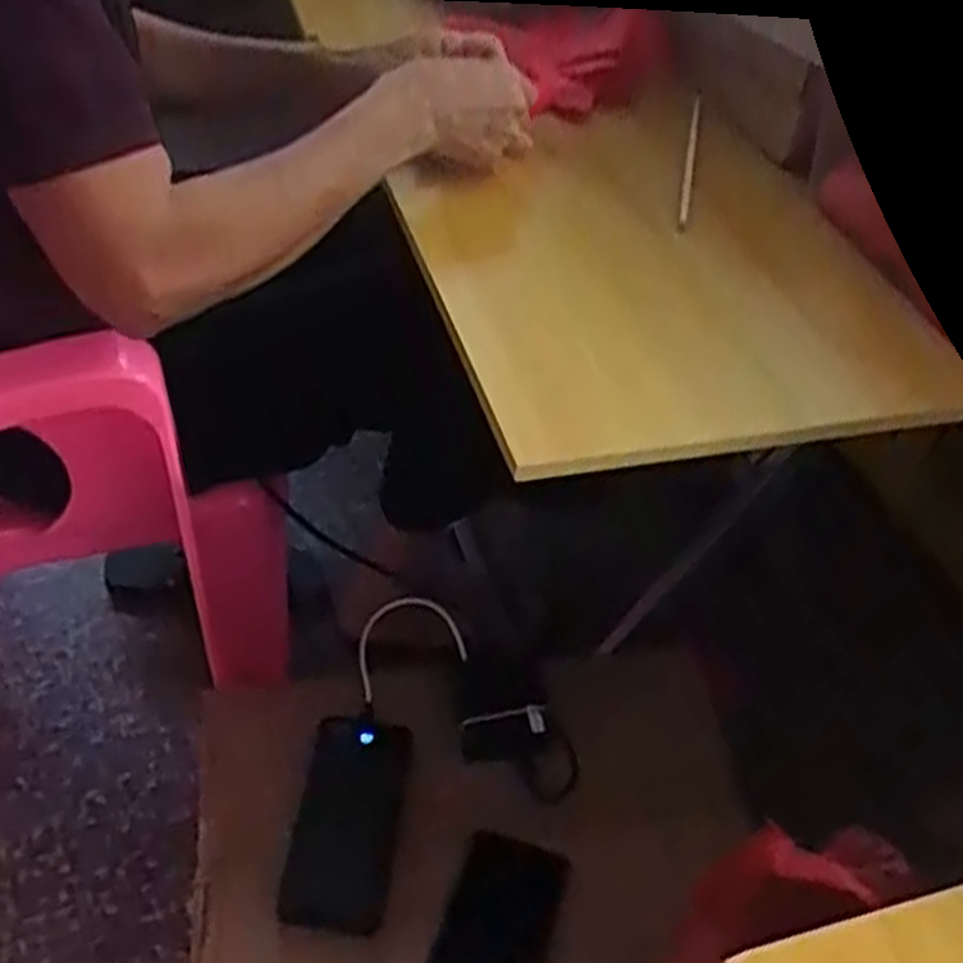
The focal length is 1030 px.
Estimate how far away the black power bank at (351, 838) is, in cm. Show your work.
Edges: (364, 713), (327, 931)
Real size ≈ 16.5 cm
Apparent size = sqrt((364 - 327)^2 + (931 - 713)^2) = 221 px
Distance from the camera = focal length * real size / apparent size = 1030 * 16.5 / 221 = 76.9 cm
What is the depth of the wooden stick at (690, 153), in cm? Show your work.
Edges: (698, 92), (682, 230)
Real size ≈ 11.2 cm
Apparent size = sqrt((698 - 682)^2 + (230 - 92)^2) = 139 px
Distance from the camera = focal length * real size / apparent size = 1030 * 11.2 / 139 = 83.0 cm
